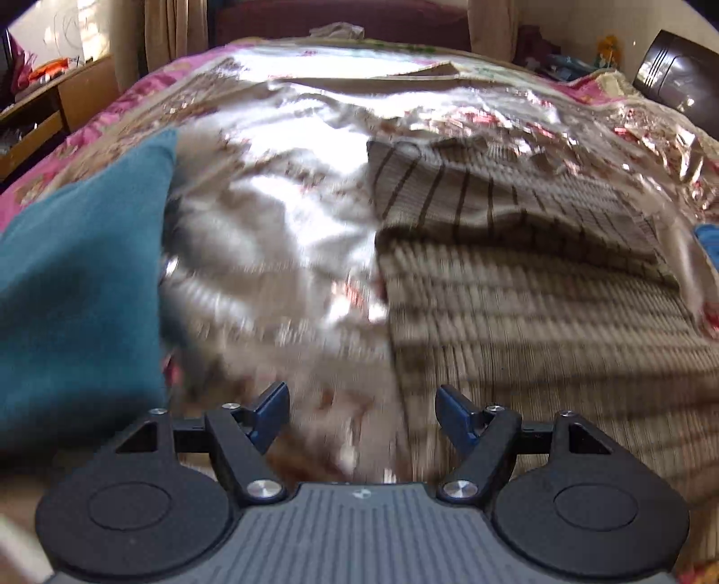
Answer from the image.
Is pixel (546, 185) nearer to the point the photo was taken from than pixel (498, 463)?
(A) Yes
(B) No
B
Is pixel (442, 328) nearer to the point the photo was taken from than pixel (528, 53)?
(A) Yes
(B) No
A
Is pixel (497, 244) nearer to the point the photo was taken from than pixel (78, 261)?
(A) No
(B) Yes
A
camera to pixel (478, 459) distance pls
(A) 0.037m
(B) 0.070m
B
